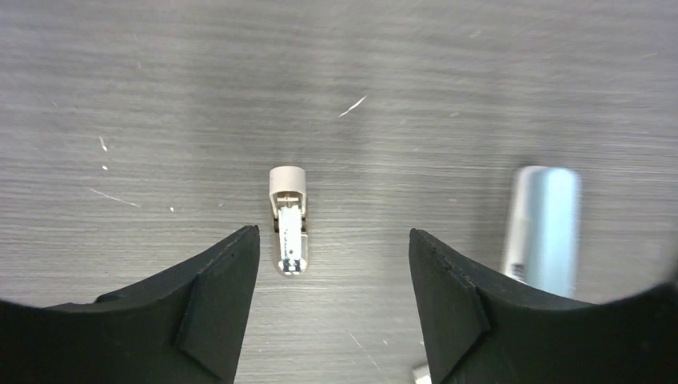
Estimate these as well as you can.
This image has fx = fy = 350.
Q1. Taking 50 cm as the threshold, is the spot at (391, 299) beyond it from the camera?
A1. No

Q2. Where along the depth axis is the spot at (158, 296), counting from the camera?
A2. 7.5 cm

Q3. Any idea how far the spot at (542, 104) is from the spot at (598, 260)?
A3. 15.5 cm

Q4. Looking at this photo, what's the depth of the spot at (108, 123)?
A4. 24.8 cm

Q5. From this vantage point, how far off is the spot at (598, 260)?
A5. 31.4 cm

